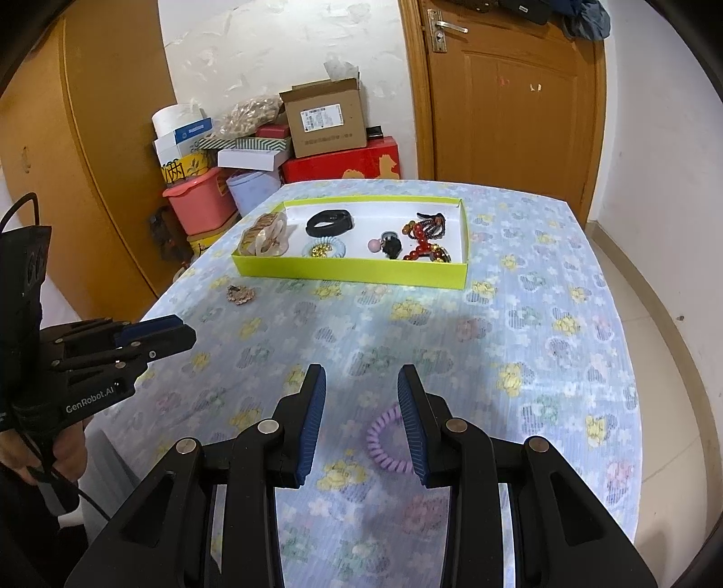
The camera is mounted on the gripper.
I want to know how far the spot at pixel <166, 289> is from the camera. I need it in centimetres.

The distance from the camera to the spot at pixel <166, 289> is 83.3 centimetres.

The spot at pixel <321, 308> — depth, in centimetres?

Seen from the camera, the spot at pixel <321, 308> lies at a depth of 27.6 centimetres.

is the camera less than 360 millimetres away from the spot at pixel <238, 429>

Yes

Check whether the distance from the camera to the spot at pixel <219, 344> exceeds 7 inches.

Yes

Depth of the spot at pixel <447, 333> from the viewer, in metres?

The spot at pixel <447, 333> has a depth from the camera of 0.233 metres.

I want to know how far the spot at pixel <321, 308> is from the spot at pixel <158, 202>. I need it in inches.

In the real scene, the spot at pixel <321, 308> and the spot at pixel <158, 202> are separated by 35.8 inches, point to point.

